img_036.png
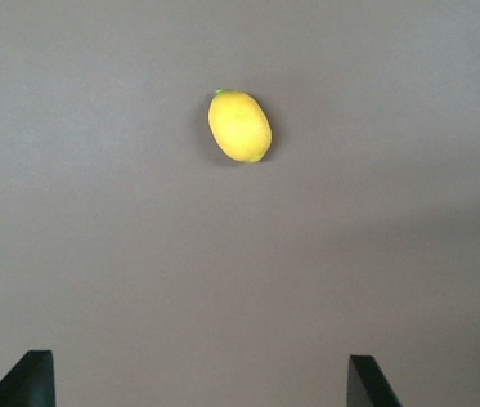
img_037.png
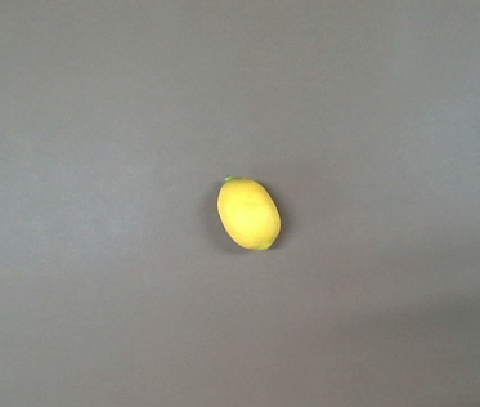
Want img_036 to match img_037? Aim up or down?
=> up
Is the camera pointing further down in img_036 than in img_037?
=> yes
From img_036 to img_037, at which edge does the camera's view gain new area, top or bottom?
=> top
